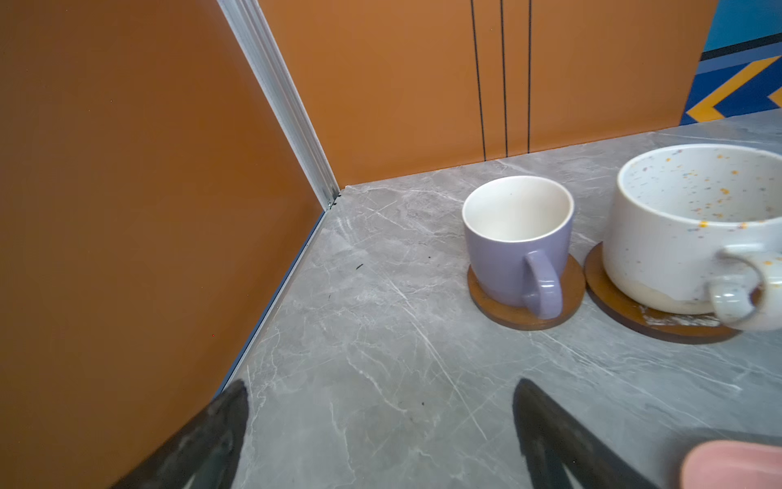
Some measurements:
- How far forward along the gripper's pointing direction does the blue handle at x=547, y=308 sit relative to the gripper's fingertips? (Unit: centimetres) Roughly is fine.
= 9
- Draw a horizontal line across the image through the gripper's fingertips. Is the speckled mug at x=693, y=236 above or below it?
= Above
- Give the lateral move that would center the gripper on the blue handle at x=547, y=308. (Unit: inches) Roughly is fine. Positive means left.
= -5
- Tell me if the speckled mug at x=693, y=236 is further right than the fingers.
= Yes
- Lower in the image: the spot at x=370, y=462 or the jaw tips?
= The spot at x=370, y=462
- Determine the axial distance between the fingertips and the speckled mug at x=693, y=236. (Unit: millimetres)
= 86
